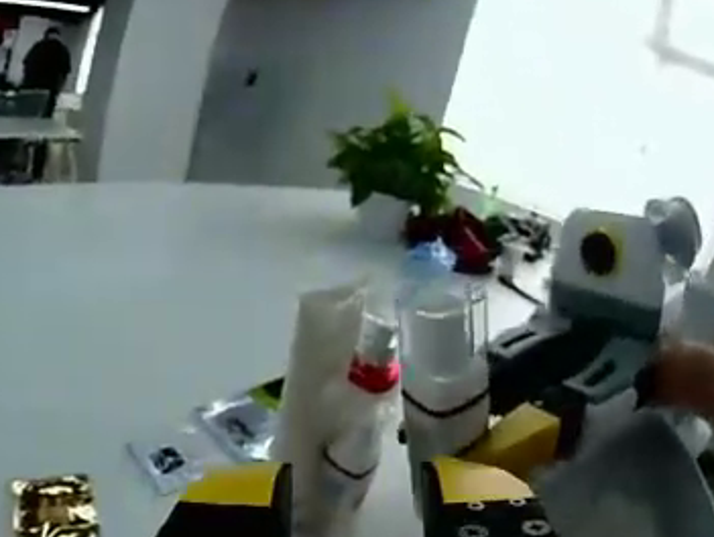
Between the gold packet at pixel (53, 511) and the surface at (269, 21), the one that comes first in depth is the gold packet at pixel (53, 511).
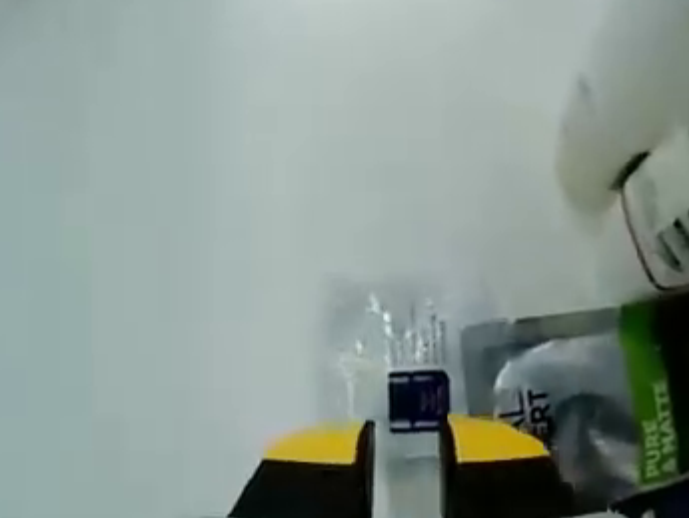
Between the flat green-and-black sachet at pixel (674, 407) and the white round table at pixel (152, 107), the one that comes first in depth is the flat green-and-black sachet.
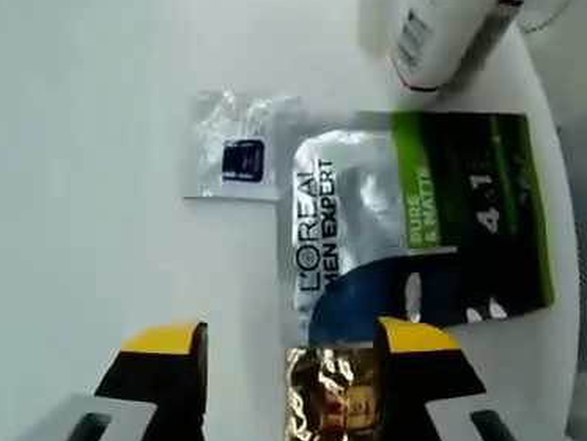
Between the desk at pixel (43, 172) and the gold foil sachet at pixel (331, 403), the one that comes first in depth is the gold foil sachet.
